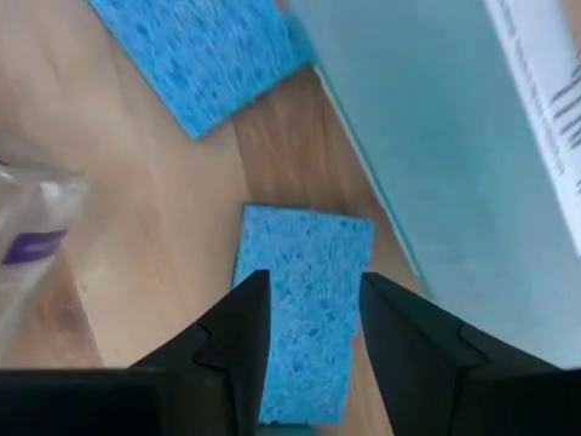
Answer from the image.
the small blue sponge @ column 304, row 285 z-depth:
180 millimetres
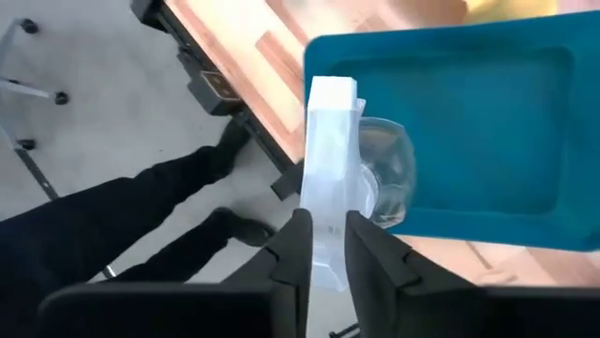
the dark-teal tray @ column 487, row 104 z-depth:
308 millimetres
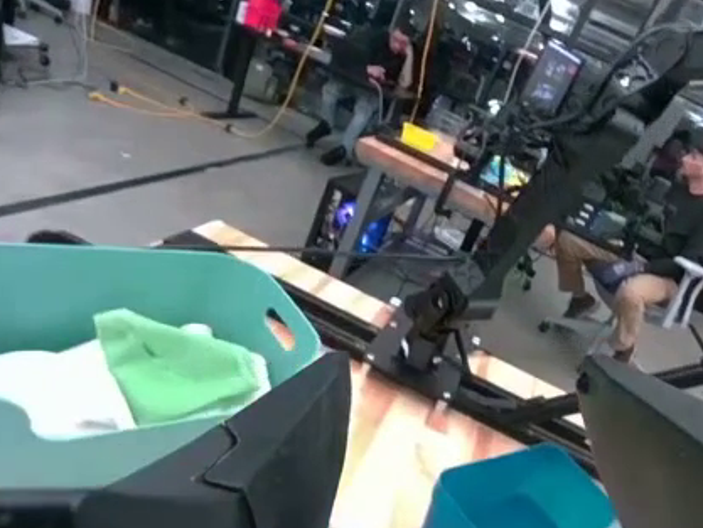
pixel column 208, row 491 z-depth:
58 millimetres
